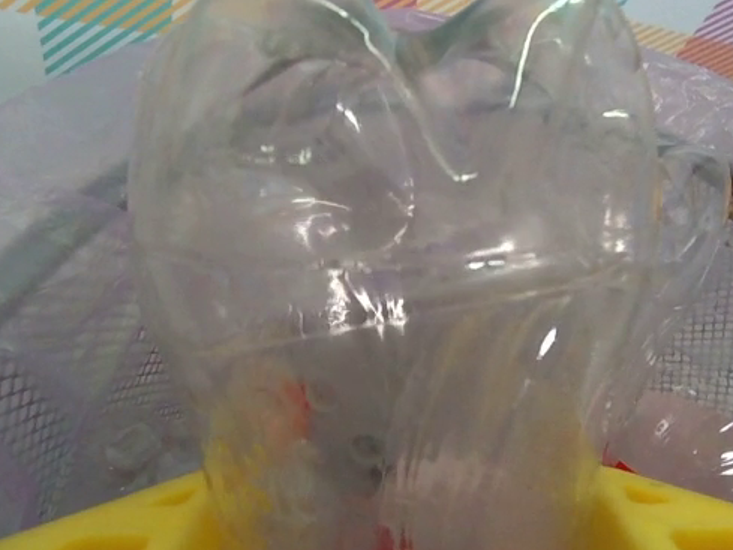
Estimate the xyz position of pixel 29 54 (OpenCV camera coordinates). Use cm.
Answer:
(-24.4, -16.0, 43.9)

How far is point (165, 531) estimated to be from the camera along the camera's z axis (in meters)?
0.071

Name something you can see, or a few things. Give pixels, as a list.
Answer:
- clear bottle [381, 263]

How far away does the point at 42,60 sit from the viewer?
1.460 feet

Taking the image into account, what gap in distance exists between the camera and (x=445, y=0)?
1.476ft

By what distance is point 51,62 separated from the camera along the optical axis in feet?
1.468

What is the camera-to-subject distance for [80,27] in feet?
1.406

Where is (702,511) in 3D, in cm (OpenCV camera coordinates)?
(4.2, 3.0, 7.0)

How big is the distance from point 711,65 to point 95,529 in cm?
64.3

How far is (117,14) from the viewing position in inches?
16.69

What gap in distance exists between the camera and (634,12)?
484mm

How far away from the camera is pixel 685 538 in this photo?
0.217ft
